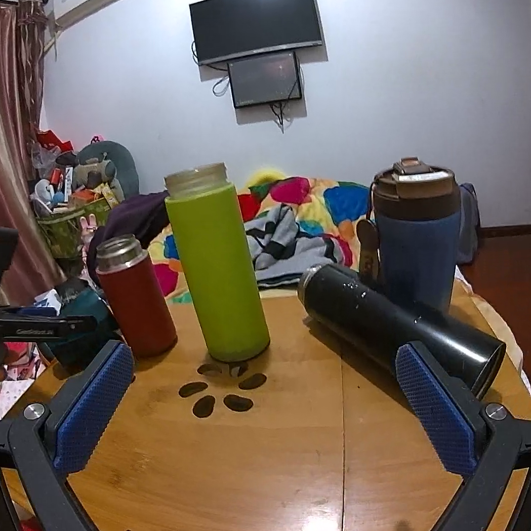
Q1. Wider than 9.9 cm? I mean the green bottle at (219, 266). True or false?
A1. False.

Q2. Which of these is closer to the viewer: the green bottle at (219, 266) or the black flask at (401, 326)?
A2. The black flask.

Q3. Could you figure out which of the table at (270, 453) and the red flask at (135, 296) is farther away?
A3. The red flask.

Q4. How far are the blue tumbler at (416, 245) and the red flask at (135, 296) from each other in centimetres?
A4. 26.7 cm.

